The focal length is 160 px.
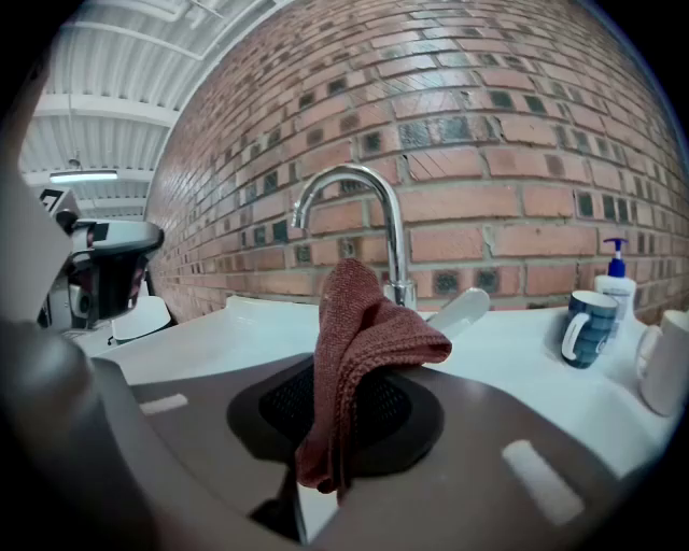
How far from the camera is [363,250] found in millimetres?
277

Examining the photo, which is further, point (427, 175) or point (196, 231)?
point (196, 231)

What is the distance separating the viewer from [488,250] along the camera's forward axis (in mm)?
194

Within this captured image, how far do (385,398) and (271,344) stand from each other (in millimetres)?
314

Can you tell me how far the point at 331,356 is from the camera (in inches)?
3.24

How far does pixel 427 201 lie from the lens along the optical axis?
221 millimetres

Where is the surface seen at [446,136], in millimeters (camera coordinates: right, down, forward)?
(162, -216, 185)

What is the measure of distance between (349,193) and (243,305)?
0.41 metres

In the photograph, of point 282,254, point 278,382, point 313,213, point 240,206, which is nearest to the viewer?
point 278,382

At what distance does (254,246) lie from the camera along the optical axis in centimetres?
39.5

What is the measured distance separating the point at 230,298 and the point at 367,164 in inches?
20.45

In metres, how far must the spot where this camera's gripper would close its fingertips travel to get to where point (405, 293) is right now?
0.12

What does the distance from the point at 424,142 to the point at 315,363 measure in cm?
31.9

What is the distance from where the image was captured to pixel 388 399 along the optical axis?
0.222ft

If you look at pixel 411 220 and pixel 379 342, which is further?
pixel 411 220

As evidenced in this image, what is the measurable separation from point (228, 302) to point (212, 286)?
198mm

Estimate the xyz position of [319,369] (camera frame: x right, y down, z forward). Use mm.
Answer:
(-14, 54, 82)

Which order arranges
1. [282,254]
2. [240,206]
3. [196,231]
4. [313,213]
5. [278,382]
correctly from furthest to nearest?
1. [196,231]
2. [240,206]
3. [282,254]
4. [313,213]
5. [278,382]

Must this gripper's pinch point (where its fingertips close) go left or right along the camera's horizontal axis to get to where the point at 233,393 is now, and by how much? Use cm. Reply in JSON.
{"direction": "left", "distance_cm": 3.7}

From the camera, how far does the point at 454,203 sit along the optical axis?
0.670 feet

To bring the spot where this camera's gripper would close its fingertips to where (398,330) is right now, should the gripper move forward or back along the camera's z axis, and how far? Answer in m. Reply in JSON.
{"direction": "back", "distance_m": 0.022}

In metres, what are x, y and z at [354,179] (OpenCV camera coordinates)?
(0.014, -0.114, 0.181)

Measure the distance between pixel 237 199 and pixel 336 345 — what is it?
0.51 meters

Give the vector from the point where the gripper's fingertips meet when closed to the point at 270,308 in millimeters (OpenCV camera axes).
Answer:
(-178, 37, 283)

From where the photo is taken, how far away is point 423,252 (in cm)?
23.7

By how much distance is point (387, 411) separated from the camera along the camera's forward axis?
0.07 metres

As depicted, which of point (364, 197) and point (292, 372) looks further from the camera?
point (364, 197)
